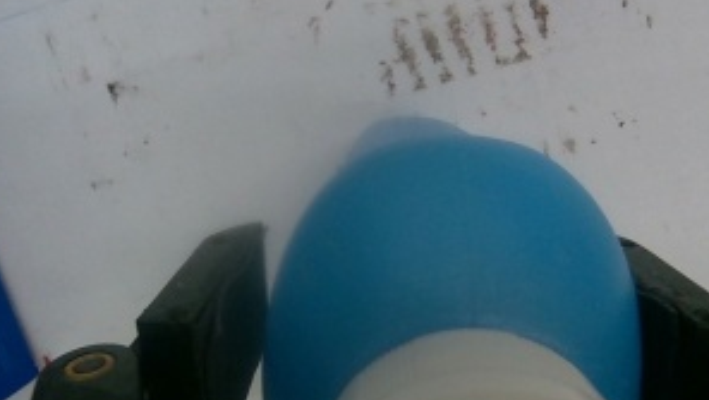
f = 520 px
[request] Please tell me the depth of the white sheet at (x=693, y=82) as seen from the camera. Tell me briefly.
[reply] The camera is 8.5 inches from the white sheet at (x=693, y=82).
[request] depth from camera for the spot at pixel (x=508, y=61)
Tell me briefly.
[reply] Depth: 8.5 inches.
[request] Could you estimate how far the spot at pixel (x=609, y=92) is from the camera? Tell me briefly.
[reply] I'd estimate 8.5 inches.
[request] Quick sanity check: the spot at pixel (x=281, y=61) more than 6.3 inches out from the camera? (yes/no)
[reply] yes
[request] Estimate depth: the spot at pixel (x=671, y=41). Tell me briefly.
[reply] Depth: 8.4 inches.
[request] Where along the depth axis is the spot at pixel (x=144, y=197), counting from the camera? Tell me briefly.
[reply] Approximately 9.2 inches.
